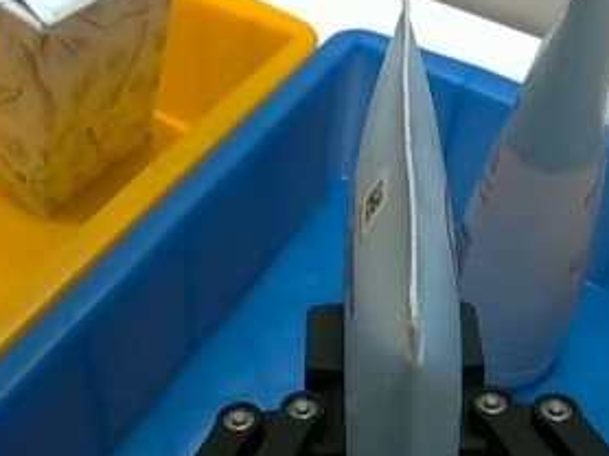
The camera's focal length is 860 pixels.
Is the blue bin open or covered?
The blue bin is open at the top.
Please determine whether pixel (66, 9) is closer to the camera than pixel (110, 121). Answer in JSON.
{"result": true}
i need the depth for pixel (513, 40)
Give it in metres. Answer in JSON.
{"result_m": 0.446}
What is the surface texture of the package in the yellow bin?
Shiny and wrinkled
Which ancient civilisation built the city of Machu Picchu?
The Inca civilisation
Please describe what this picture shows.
A black gripper holds a pale, translucent package over a blue bin containing another pale item, beside a yellow bin holding a shiny, wrinkled package.
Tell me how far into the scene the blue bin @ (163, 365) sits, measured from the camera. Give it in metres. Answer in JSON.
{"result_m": 0.261}
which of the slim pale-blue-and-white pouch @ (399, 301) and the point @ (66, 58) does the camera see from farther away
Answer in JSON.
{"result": "point @ (66, 58)"}
